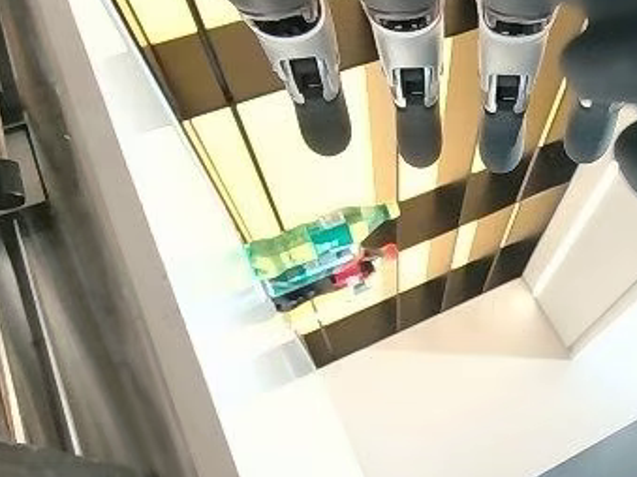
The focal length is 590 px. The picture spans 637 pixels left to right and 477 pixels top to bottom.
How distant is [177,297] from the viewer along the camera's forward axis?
0.27m

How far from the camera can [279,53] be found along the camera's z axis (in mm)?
136

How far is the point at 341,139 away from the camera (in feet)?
0.60

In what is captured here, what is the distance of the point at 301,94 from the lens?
0.16m

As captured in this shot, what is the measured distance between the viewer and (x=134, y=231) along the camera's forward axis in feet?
0.94

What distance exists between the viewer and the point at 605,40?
0.06m

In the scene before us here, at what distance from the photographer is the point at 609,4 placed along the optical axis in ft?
0.17
